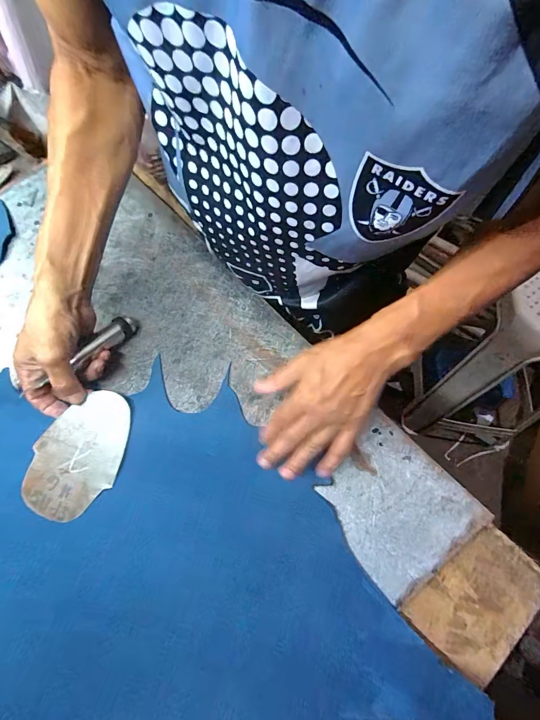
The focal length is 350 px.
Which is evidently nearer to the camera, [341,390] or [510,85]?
[510,85]

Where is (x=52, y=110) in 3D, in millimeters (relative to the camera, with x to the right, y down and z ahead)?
(-206, -235, 327)

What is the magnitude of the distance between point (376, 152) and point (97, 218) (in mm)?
289

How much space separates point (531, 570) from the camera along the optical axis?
32.2 centimetres

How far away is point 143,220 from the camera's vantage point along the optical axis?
20.07 inches

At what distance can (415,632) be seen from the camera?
0.986ft

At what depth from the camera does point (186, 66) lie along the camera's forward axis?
0.22m

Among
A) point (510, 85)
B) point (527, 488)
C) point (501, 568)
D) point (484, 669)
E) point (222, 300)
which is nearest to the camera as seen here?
point (510, 85)

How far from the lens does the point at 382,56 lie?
0.550ft

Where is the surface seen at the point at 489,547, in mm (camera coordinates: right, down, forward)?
(211, 180, 333)

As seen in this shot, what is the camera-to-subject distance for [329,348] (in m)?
0.33

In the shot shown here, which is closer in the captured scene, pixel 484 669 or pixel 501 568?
pixel 484 669

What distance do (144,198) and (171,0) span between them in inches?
14.14

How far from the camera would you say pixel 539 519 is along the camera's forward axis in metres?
1.08

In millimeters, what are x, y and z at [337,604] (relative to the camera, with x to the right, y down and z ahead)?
(62, 225, 319)

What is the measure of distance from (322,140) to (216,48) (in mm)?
80

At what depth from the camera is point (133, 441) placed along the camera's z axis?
0.38 meters

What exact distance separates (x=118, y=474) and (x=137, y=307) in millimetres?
210

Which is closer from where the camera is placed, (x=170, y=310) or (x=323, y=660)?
(x=323, y=660)

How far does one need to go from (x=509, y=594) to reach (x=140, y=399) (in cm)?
41.4

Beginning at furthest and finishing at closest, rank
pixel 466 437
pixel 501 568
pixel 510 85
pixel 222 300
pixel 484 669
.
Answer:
pixel 466 437 → pixel 222 300 → pixel 501 568 → pixel 484 669 → pixel 510 85

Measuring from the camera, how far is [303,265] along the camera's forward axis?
0.34 metres

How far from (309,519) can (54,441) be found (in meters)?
0.28
